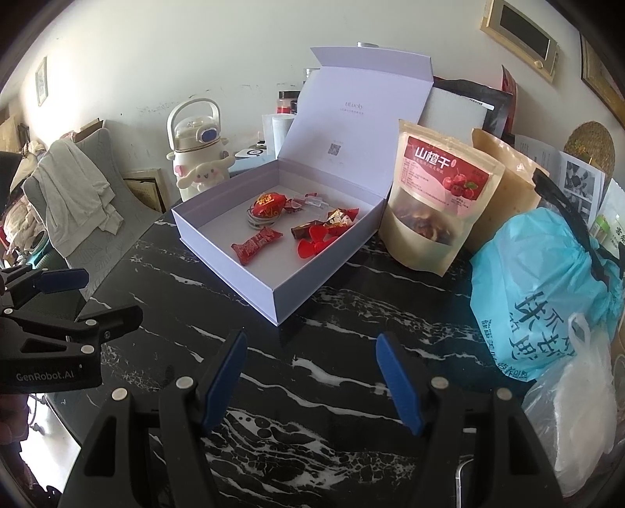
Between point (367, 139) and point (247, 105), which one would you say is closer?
point (367, 139)

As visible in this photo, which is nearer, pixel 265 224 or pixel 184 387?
pixel 184 387

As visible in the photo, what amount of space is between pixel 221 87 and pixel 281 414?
0.78m

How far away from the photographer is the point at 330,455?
0.531 ft

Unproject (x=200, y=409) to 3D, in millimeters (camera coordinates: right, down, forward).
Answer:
(-36, 45, 63)

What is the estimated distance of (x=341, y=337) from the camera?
0.24 m

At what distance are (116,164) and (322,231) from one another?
117.9cm

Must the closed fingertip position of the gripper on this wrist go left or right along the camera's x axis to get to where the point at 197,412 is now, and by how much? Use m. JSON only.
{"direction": "left", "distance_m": 0.038}

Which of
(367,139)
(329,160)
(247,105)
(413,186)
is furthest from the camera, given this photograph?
(247,105)

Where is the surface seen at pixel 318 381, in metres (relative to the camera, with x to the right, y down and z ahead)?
(0.007, 0.105, 0.211)

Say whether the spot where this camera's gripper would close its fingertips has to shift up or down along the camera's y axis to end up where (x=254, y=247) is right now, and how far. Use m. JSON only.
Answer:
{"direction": "up", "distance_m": 0.067}

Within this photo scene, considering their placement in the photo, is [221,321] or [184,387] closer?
[184,387]

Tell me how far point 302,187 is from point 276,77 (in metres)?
0.37

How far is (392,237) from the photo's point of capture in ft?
1.04

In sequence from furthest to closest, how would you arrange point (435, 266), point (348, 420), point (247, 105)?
point (247, 105), point (435, 266), point (348, 420)

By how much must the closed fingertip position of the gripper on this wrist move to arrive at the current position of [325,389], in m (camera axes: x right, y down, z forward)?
(0.012, 0.075, 0.076)

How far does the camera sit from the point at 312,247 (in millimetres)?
296

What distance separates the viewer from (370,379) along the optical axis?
0.697ft

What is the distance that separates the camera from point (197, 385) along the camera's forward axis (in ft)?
0.23

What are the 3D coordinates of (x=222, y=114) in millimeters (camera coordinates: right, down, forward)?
(-267, -472, 582)

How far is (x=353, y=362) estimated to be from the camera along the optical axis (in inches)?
8.87

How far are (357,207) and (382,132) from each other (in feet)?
0.42

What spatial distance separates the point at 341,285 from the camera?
0.29 meters

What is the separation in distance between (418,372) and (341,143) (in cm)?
36.1

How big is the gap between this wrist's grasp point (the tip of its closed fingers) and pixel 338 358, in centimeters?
11.4

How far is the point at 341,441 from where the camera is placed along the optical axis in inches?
6.72

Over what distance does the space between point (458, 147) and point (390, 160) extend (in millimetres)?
119
